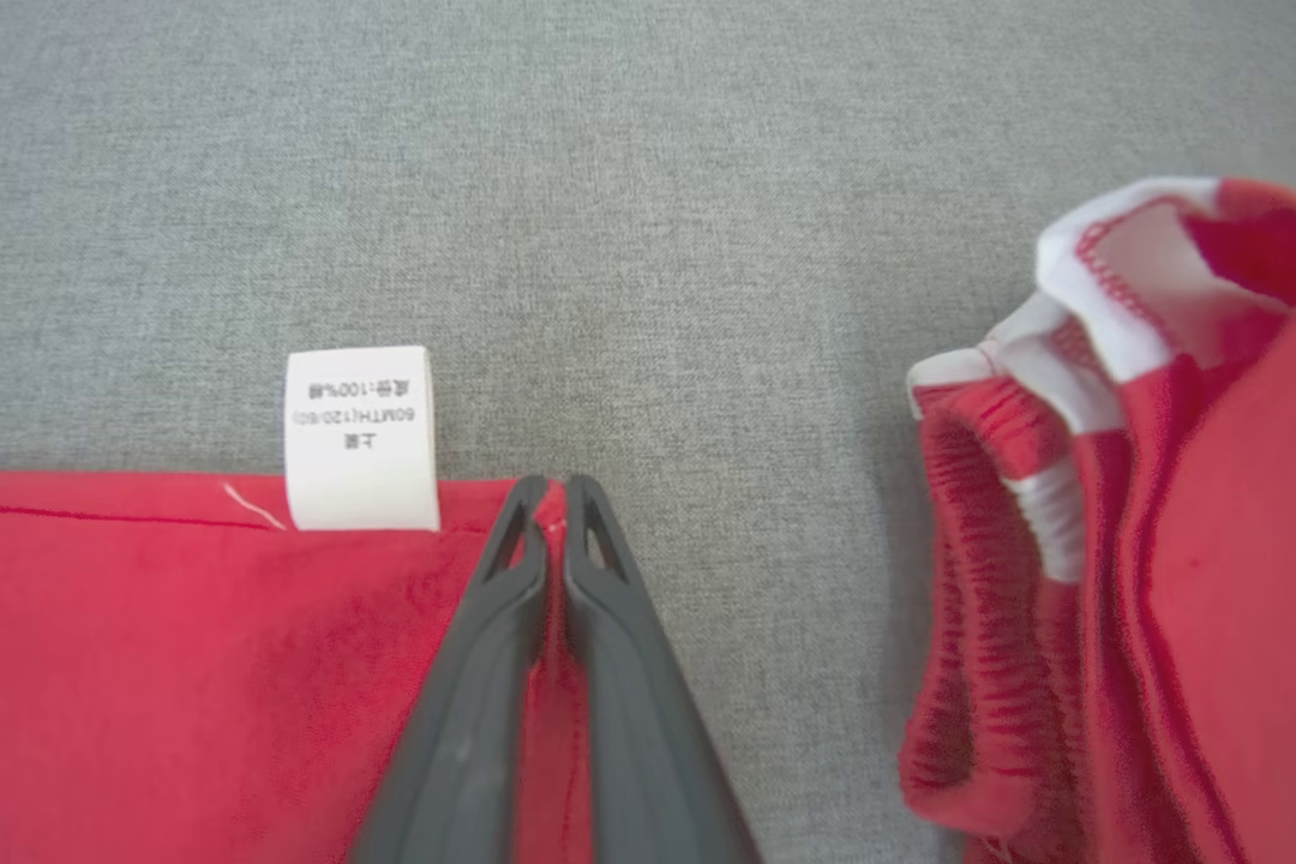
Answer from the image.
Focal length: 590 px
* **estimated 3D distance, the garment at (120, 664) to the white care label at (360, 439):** 2.9 inches.
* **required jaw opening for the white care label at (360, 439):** 1.0 inches.
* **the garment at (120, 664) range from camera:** 4.6 inches.
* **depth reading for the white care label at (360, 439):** 3.9 inches.
